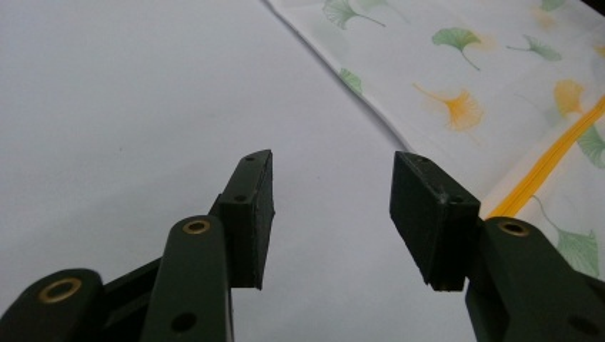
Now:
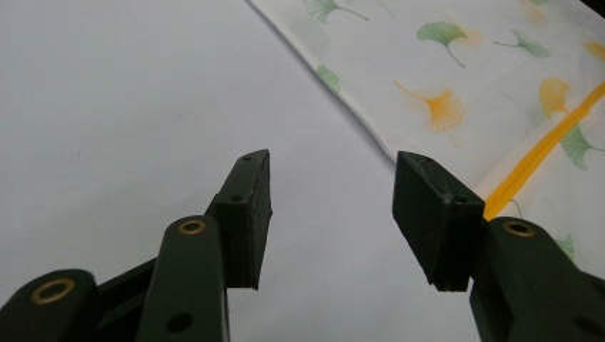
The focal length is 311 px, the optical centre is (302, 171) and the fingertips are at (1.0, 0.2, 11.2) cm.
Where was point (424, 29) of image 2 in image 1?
[439, 34]
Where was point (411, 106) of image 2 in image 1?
[430, 106]
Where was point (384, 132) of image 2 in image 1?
[407, 132]
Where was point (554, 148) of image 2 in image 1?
[571, 147]
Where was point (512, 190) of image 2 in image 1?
[533, 186]
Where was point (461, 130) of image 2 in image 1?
[480, 129]
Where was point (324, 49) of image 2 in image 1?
[345, 52]
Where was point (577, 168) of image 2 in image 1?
[594, 167]
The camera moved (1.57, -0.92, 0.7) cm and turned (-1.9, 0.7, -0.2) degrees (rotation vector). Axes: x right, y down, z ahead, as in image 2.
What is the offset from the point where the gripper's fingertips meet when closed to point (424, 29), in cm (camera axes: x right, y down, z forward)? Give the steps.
In image 1: (439, 34)
Lens distortion: small
Without the rotation = (439, 34) rotated by (1.9, -0.7, 0.2) degrees = (437, 23)
Disparity in x = 437 − 424 = 13 px
Pixels from centre = 437 − 302 = 135 px
Depth = (focal length × move right − pixels from centre × move ahead) / disparity = (311 × 1.57 − 135 × 0.7) / 13 = (488.27 − 94.5) / 13 = 393.77 / 13 = 30.3 cm
Right of the camera ≈ 12.0 cm
Down from the camera ≈ -14.0 cm
From the fingertips = (right, down, depth) − fingertips = (12.0, -14.0, 30.3) − (1.0, 0.2, 11.2) = (11.0, -14.2, 19.1) cm
Between the fingers? no
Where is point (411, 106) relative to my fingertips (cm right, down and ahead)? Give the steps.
In image 1: (430, 106)
Lens distortion: small
Without the rotation = (430, 106) rotated by (1.9, -0.7, 0.2) degrees = (427, 96)
Disparity in x = 427 − 411 = 16 px
Pixels from centre = 427 − 302 = 125 px
Depth = (focal length × move right − pixels from centre × move ahead) / disparity = (311 × 1.57 − 125 × 0.7) / 16 = (488.27 − 87.5) / 16 = 400.77 / 16 = 25.0 cm
Right of the camera = (x − centre x) × depth / focal length = (411 − 302) × 25.0 / 311 = 8.8 cm
Down from the camera = (y − centre y) × depth / focal length = (106 − 171) × 25.0 / 311 = -5.2 cm
From the fingertips = (right, down, depth) − fingertips = (8.8, -5.2, 25.0) − (1.0, 0.2, 11.2) = (7.8, -5.4, 13.8) cm
Between the fingers? no
